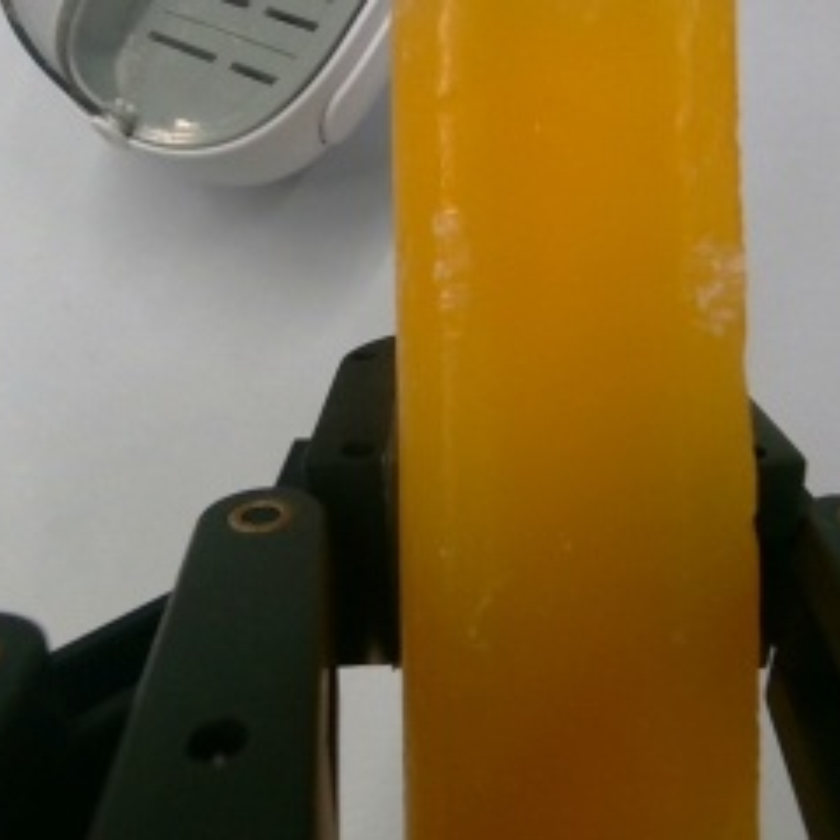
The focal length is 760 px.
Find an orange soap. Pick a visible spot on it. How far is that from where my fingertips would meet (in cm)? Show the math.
Where the fingertips would meet: at (506, 387), depth ≈ 10.8 cm
Orange soap: at (579, 470), depth ≈ 7.1 cm
Forward = object depth − fingertip depth = 7.1 − 10.8 = -3.7 cm
Right of the fingertips ≈ 0.5 cm
Down from the fingertips ≈ 0.9 cm
Straight-line distance = √(forward² + right² + down²) = √((-3.7)² + 0.5² + 0.9²) = 3.8 cm
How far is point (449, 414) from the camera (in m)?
0.072
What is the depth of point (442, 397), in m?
0.072
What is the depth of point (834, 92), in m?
0.214
